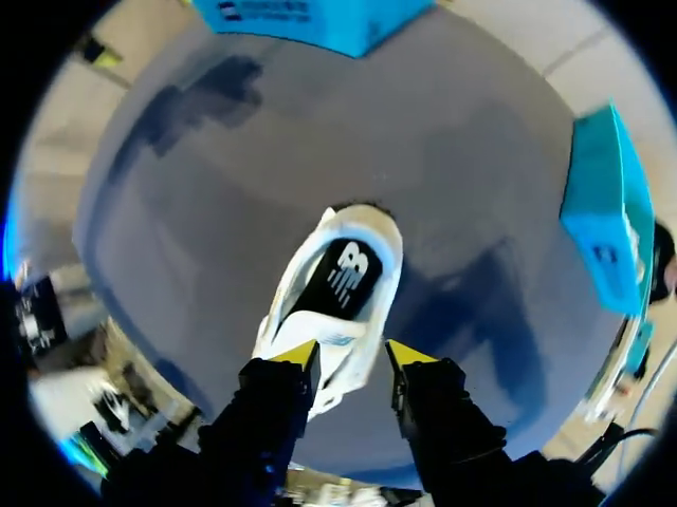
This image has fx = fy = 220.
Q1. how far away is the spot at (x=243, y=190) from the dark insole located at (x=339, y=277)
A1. About 16.1 cm

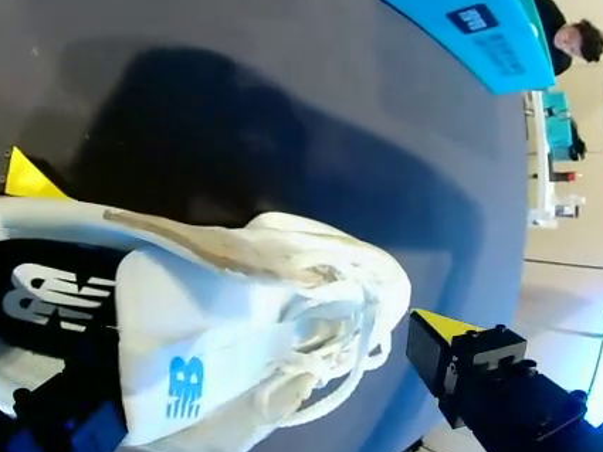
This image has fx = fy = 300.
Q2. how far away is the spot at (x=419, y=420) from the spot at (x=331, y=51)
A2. About 52.4 cm

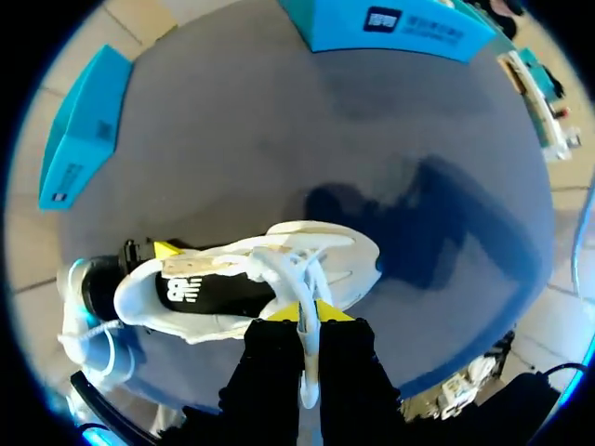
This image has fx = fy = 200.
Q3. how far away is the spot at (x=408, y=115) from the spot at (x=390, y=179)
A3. About 10.7 cm

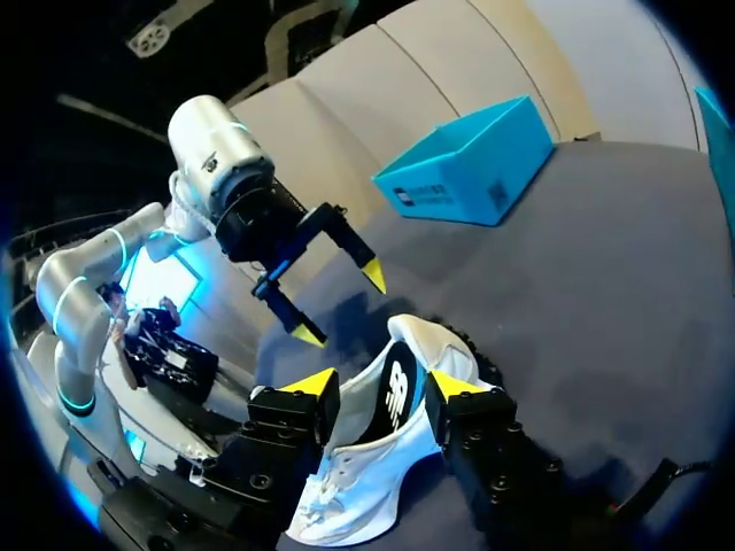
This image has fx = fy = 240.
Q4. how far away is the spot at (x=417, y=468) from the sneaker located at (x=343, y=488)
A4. About 10.1 cm

